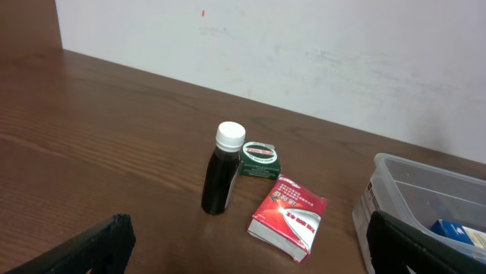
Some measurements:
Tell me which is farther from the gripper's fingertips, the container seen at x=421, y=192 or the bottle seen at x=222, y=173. the container
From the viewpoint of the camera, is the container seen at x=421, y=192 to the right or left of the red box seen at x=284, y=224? right
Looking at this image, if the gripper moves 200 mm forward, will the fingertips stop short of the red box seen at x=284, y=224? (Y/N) N
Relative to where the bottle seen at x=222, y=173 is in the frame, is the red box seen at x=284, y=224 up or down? down
